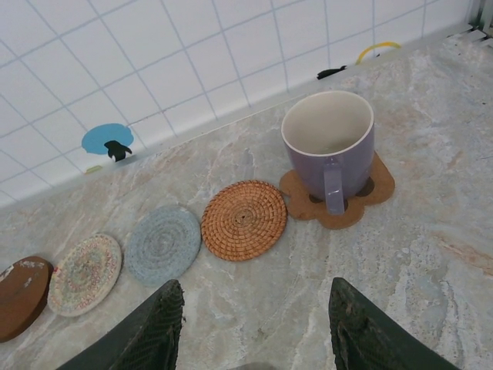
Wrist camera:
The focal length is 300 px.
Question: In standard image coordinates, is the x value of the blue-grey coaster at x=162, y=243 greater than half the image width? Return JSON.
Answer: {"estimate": "no"}

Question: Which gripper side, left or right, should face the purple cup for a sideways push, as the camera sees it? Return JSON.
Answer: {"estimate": "right"}

